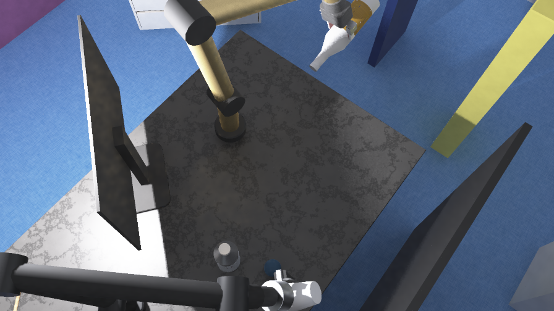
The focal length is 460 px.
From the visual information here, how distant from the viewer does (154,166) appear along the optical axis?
1414 mm

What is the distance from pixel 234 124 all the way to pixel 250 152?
0.107m

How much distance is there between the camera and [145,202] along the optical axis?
136.4cm

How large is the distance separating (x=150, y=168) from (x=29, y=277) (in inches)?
24.93

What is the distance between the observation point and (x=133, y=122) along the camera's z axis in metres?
2.178

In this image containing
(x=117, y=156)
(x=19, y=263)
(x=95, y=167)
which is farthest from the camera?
(x=117, y=156)

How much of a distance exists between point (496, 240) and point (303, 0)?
5.147 feet

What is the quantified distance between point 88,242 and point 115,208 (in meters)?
0.373

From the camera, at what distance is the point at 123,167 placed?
47.14 inches

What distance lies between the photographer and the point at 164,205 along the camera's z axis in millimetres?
1361

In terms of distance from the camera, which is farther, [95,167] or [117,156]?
[117,156]

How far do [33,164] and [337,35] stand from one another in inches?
59.39

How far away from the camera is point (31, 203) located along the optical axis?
1996 mm

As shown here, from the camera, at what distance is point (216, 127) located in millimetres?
1448

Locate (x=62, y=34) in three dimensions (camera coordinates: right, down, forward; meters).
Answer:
(-1.129, -0.638, 2.395)

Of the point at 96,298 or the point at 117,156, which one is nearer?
the point at 96,298

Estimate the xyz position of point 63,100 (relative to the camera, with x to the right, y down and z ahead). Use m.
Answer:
(-1.042, -0.270, 2.224)

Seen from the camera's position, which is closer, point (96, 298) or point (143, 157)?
point (96, 298)

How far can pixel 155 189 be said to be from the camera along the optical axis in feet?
4.531

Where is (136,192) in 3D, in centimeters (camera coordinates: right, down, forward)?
(-42.5, 11.1, 137.6)

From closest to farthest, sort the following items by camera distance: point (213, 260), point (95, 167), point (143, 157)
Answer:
point (95, 167) → point (213, 260) → point (143, 157)

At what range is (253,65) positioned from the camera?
1.595 meters

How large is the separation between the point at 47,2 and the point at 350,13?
5.969ft
